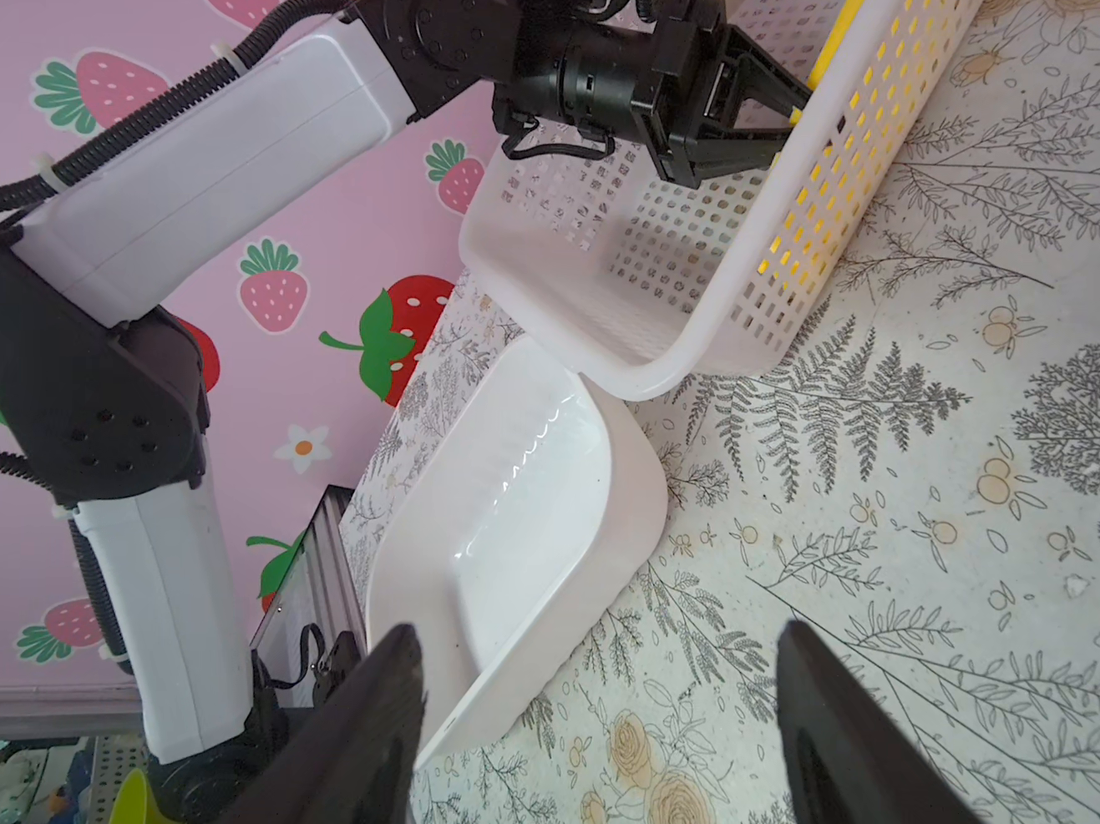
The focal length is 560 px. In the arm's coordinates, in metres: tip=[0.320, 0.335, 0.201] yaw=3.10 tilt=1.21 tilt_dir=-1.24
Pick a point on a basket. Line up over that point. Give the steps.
Basket: at (671, 360)
Where the gripper would land: (946, 700)
Error right in the picture ≈ -0.033 m
Error up in the picture ≈ 0.105 m
Picture right, in the arm's axes = (cos(yaw), sin(yaw)) = (cos(3.10), sin(3.10)) = (-0.999, 0.042)
Picture up, in the arm's axes = (-sin(yaw), cos(yaw)) = (-0.042, -0.999)
Move = error right × picture right + error up × picture up = -0.033 × (-0.999, 0.042) + 0.105 × (-0.042, -0.999) = (0.029, -0.106) m
Target = tip + move = (0.320, 0.335) + (0.029, -0.106) = (0.349, 0.229) m
Length of the move = √(0.029² + (-0.106)²) = 0.110 m
Lined up before the move (within 0.02 m)? 0.110 ≥ 0.02, so no
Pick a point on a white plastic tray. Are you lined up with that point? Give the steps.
White plastic tray: at (525, 497)
Where the gripper would land: (946, 700)
Error right in the picture ≈ -0.252 m
Error up in the picture ≈ 0.133 m
Picture right, in the arm's axes = (cos(yaw), sin(yaw)) = (cos(3.10), sin(3.10)) = (-0.999, 0.042)
Picture up, in the arm's axes = (-sin(yaw), cos(yaw)) = (-0.042, -0.999)
Move = error right × picture right + error up × picture up = -0.252 × (-0.999, 0.042) + 0.133 × (-0.042, -0.999) = (0.246, -0.143) m
Target = tip + move = (0.320, 0.335) + (0.246, -0.143) = (0.566, 0.192) m
Length of the move = √(0.246² + (-0.143)²) = 0.285 m
Lined up (within 0.02 m)? 0.285 ≥ 0.02, so no
